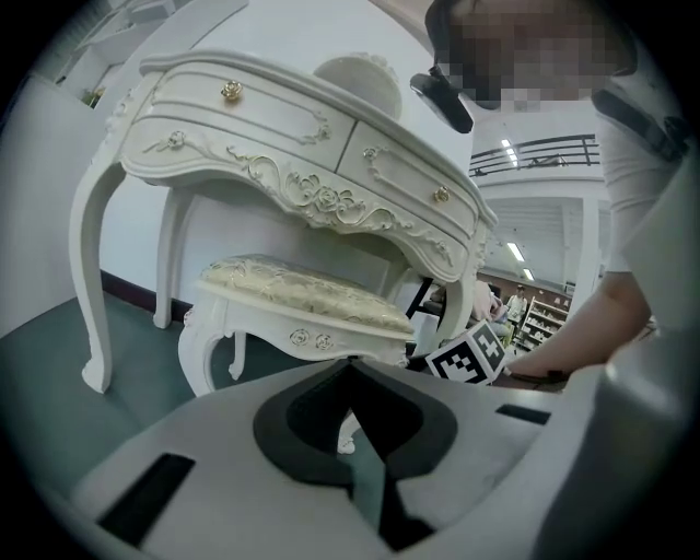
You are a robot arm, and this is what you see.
Is it the case that pixel [356, 202] lies farther from the camera than the ornate white dressing table at [284, 163]? True or false?
=> True
Given pixel [295, 238] and pixel [395, 373], return the one closer to the camera.
=> Closer: pixel [395, 373]
Report the depth value at pixel [418, 243].
=> The camera is 12.3 inches from pixel [418, 243].
